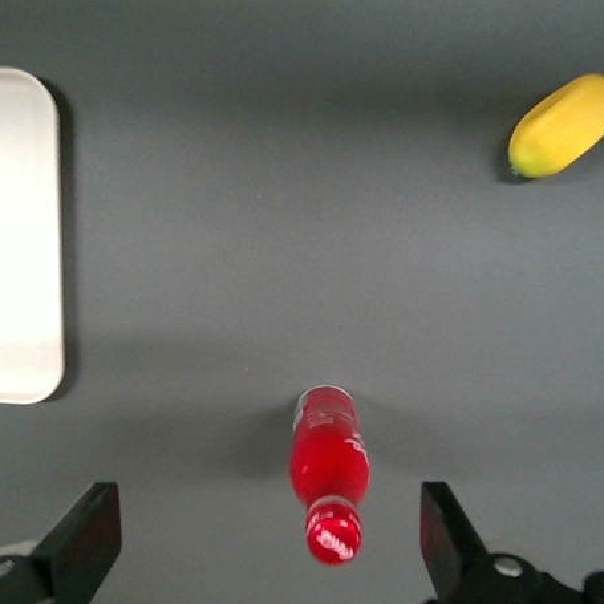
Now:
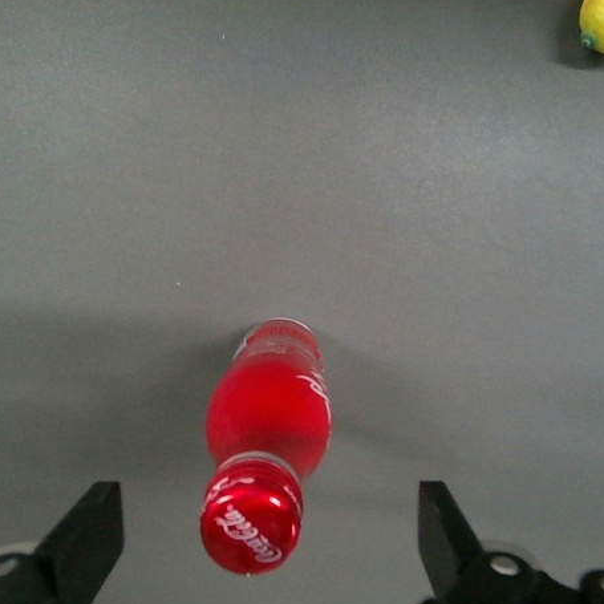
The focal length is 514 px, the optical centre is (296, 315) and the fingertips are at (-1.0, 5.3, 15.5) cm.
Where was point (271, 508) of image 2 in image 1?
[343, 529]
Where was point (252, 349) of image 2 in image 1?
[311, 420]
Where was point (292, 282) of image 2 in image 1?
[327, 358]
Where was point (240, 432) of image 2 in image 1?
[316, 483]
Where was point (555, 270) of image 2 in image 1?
[517, 326]
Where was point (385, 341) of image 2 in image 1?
[400, 391]
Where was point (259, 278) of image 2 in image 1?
[303, 358]
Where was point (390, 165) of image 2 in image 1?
[387, 267]
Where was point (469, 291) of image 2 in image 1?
[457, 349]
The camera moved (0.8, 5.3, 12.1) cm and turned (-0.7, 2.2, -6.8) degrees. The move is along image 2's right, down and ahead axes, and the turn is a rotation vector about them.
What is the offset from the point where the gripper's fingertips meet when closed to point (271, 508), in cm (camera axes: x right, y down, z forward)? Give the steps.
Same point in image 1: (343, 529)
Lens distortion: small
Without the rotation = (343, 529) rotated by (0.7, -2.2, 6.8) degrees = (298, 524)
Disparity in x = 298 − 271 = 27 px
Pixels from centre = 298 − 296 = 2 px
Depth = (focal length × move right − pixels from centre × move ahead) ÷ disparity = (514 × 0.8 − 2 × 12.1) ÷ 27 = (411.2 − 24.2) ÷ 27 = 387 ÷ 27 = 14.3 cm
Right of the camera = (x − centre x) × depth ÷ focal length = (271 − 296) × 14.3 ÷ 514 = -0.7 cm
Down from the camera = (y − centre y) × depth ÷ focal length = (508 − 315) × 14.3 ÷ 514 = 5.4 cm
Offset = (right, down, depth) − fingertips = (-0.7, 5.4, 14.3) − (-1.0, 5.3, 15.5) = (0.3, 0.1, -1.2) cm
Is that point where the fingertips would close? yes
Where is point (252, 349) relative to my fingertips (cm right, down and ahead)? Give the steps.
Same point in image 1: (311, 420)
Lens distortion: small
Without the rotation = (311, 420) rotated by (0.7, -2.2, 6.8) degrees = (279, 413)
Disparity in y = 413 − 349 = 64 px
Pixels from centre = 413 − 315 = 98 px
Depth = (focal length × move down − pixels from centre × move ahead) ÷ disparity = (514 × 5.3 − 98 × 12.1) ÷ 64 = (2724.2 − 1185.8) ÷ 64 = 1538.4 ÷ 64 = 24.0 cm
Right of the camera = (x − centre x) × depth ÷ focal length = (252 − 296) × 24.0 ÷ 514 = -2.1 cm
Down from the camera = (y − centre y) × depth ÷ focal length = (349 − 315) × 24.0 ÷ 514 = 1.6 cm
Offset = (right, down, depth) − fingertips = (-2.1, 1.6, 24.0) − (-1.0, 5.3, 15.5) = (-1.1, -3.7, 8.5) cm
Is that point where the fingertips would close? no
